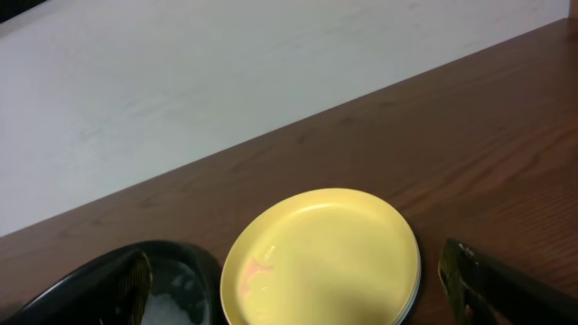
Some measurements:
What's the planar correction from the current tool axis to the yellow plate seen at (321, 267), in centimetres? 3.4 right and 14.5 down
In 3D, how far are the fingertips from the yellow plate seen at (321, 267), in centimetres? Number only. 21.0
